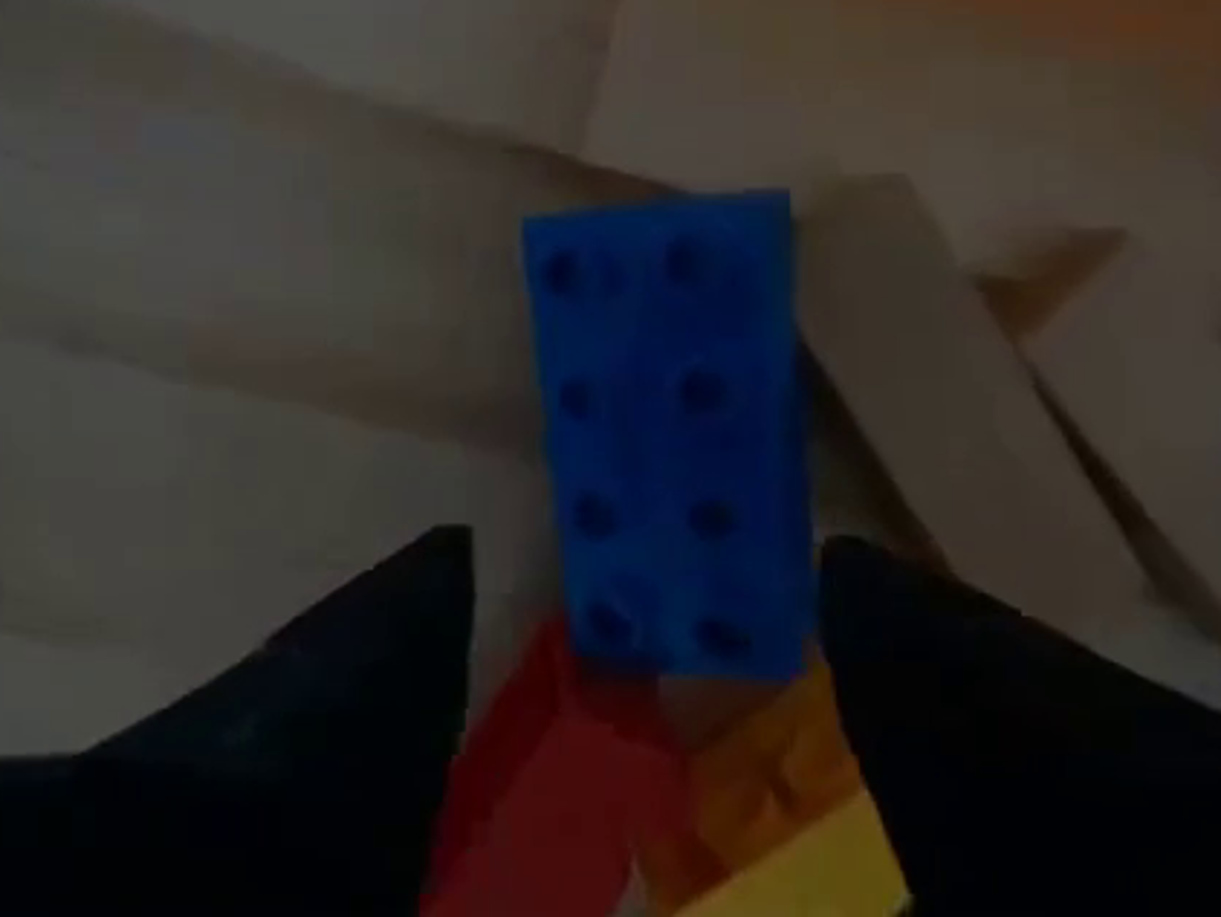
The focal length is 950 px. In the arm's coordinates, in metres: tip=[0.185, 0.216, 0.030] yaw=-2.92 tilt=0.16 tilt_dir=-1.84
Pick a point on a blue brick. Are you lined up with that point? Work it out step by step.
Blue brick: at (666, 426)
Going straight down, the gripper lands at: (638, 509)
Error right in the image: about 0.004 m
Error up in the image: about 0.011 m
Image right, in the arm's axes = (cos(yaw), sin(yaw)) = (cos(-2.92), sin(-2.92)) = (-0.976, -0.220)
Image up, in the arm's axes = (-sin(yaw), cos(yaw)) = (0.220, -0.976)
Move = error right * image right + error up * image up = 0.004 * (-0.976, -0.220) + 0.011 * (0.220, -0.976) = (-0.001, -0.012) m
New position = tip + move = (0.185, 0.216) + (-0.001, -0.012) = (0.184, 0.204) m
Distance to move = sqrt((-0.001)^2 + (-0.012)^2) = 0.012 m
Lined up (within 0.02 m)? 0.012 < 0.02, so yes
